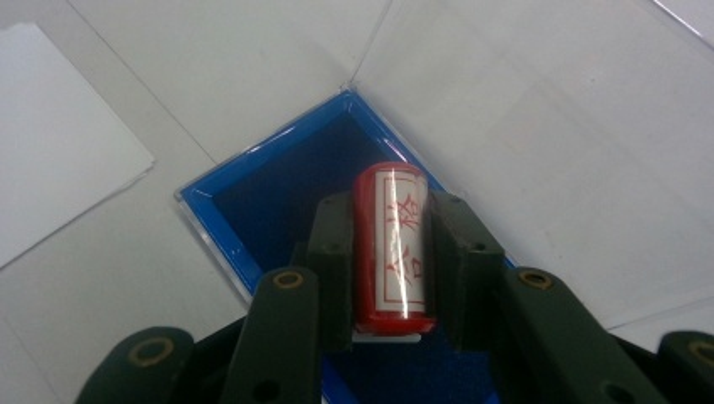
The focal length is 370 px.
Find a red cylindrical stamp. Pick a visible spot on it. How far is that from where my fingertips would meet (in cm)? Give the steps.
Where the fingertips would meet: at (385, 222), depth: about 11.2 cm
Red cylindrical stamp: at (389, 192), depth: about 9.4 cm
Forward = object depth - fingertip depth = 9.4 - 11.2 = -1.8 cm
Right of the fingertips: about 0.0 cm
Down from the fingertips: about -0.9 cm
Straight-line distance = sqrt(forward^2 + right^2 + down^2) = sqrt((-1.8)^2 + 0.0^2 + (-0.9)^2) = 2.0 cm
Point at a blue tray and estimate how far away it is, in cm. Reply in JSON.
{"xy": [248, 204], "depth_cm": 13.7}
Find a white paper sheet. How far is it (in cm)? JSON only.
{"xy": [74, 157], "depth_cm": 15.2}
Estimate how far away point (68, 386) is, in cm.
12.4
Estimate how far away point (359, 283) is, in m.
0.087
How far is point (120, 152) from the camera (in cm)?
15.5
